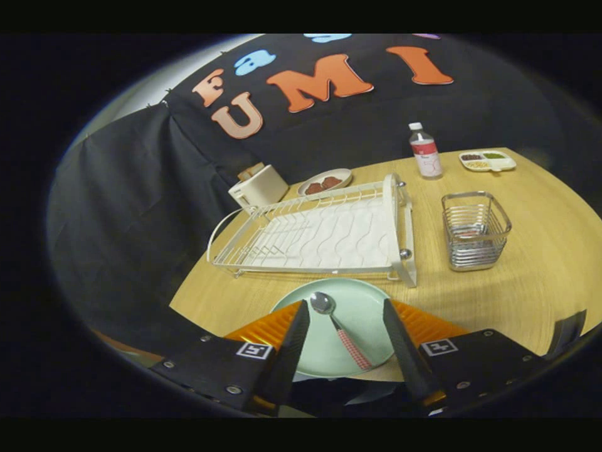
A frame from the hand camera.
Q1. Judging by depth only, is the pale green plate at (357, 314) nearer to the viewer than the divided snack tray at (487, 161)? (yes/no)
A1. Yes

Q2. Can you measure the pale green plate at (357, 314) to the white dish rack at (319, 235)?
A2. 25 centimetres

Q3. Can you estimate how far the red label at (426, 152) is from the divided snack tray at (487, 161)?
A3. 21 centimetres

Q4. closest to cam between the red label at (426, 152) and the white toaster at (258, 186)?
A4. The red label

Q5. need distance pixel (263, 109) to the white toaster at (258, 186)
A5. 40 centimetres

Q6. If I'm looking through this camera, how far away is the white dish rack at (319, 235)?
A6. 49 centimetres

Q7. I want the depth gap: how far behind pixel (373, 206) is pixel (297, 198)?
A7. 10 centimetres

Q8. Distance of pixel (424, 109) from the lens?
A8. 49 centimetres

